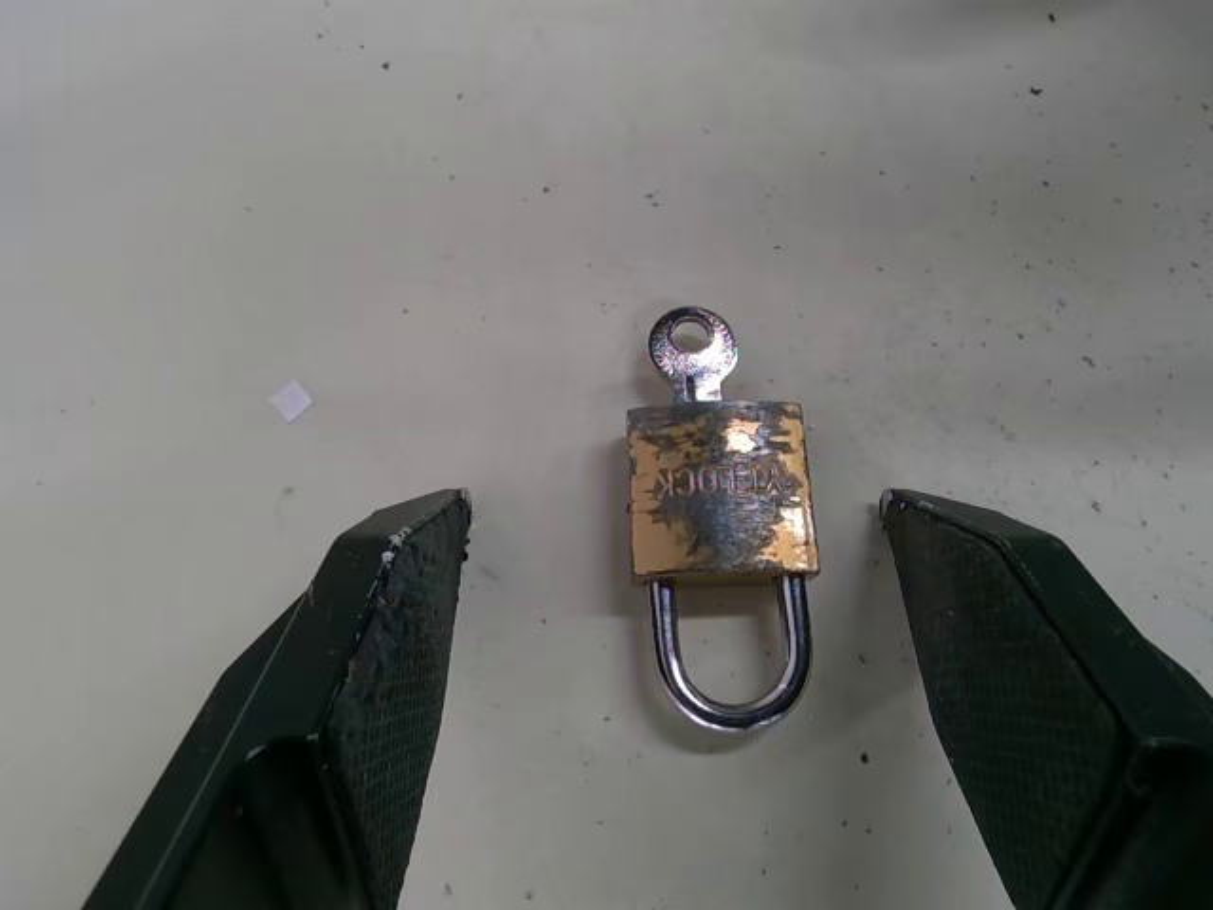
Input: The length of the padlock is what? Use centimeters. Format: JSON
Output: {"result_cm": 5.7}
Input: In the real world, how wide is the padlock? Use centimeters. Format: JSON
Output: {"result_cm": 2.2}
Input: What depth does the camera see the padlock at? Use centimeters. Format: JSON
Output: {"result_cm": 9.5}
